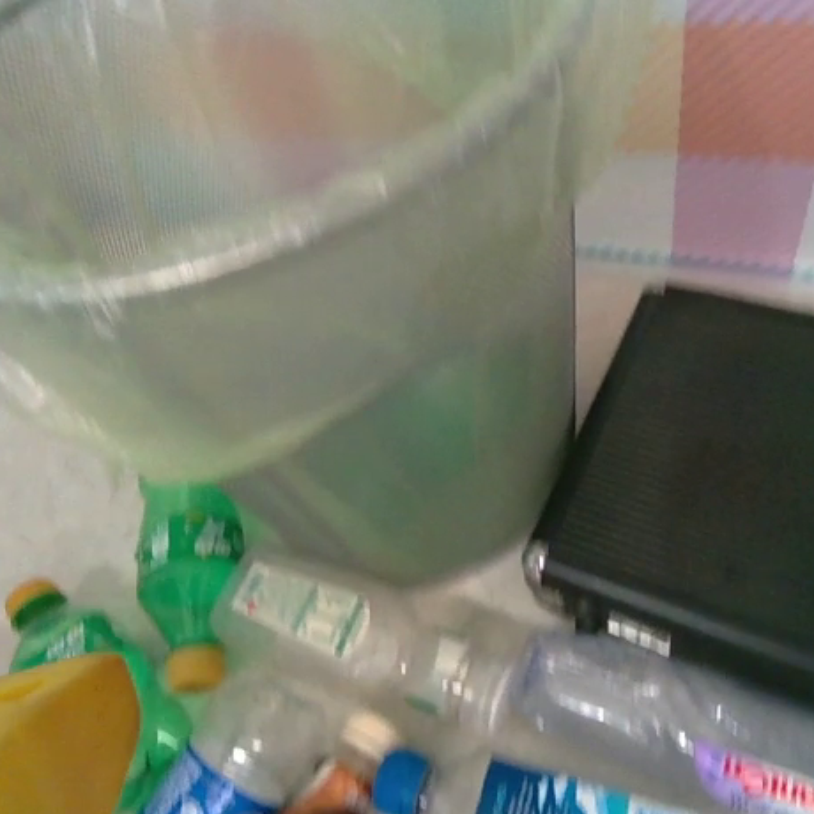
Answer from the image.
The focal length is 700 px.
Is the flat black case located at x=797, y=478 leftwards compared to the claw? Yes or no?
No

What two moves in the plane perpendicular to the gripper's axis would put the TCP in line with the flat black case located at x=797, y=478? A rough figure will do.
0.16 metres to the right, 0.10 metres down

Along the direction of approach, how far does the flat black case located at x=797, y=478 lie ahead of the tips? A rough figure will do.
~0.23 metres

